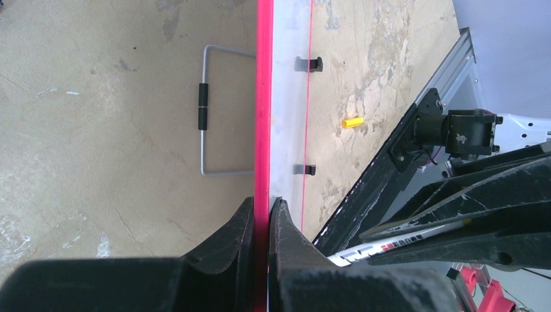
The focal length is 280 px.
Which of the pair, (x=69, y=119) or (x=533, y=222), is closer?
(x=533, y=222)

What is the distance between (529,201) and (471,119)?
37.9 cm

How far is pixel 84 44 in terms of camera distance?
25.7 cm

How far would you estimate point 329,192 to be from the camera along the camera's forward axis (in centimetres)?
47.6

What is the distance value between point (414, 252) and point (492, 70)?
73.6 cm

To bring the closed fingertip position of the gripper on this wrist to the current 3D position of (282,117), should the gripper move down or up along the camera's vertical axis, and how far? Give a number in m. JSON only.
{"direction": "up", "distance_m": 0.044}

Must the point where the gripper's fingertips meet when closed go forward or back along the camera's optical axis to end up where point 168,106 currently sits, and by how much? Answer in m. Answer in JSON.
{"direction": "forward", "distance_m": 0.160}

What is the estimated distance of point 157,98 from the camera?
0.300 meters

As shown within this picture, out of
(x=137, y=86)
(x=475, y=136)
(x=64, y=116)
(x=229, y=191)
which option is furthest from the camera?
(x=475, y=136)

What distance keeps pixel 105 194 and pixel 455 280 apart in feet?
3.033

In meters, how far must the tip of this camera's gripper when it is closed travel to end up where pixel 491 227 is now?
0.136

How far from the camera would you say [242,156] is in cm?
37.0

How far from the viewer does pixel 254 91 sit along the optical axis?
1.199 feet

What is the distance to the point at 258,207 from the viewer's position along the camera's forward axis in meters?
0.113

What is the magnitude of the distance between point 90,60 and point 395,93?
492 millimetres

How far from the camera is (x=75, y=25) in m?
0.252

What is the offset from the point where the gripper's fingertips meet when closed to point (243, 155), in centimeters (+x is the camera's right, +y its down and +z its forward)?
(-4.0, -2.9, 22.1)

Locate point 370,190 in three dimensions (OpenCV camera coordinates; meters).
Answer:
(0.174, 0.062, 0.534)

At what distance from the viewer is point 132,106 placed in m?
0.288

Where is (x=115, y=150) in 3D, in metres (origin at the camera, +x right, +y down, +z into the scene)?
(-0.169, -0.008, 0.284)

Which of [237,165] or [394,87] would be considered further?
[394,87]

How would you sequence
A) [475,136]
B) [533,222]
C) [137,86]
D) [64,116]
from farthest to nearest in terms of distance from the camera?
1. [475,136]
2. [137,86]
3. [64,116]
4. [533,222]

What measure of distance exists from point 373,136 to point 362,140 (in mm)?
34

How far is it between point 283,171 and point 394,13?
49.3 centimetres

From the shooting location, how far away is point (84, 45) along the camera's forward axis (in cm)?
25.7

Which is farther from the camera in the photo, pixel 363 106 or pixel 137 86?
pixel 363 106

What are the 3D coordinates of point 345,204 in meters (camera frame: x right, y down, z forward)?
(0.119, 0.082, 0.501)
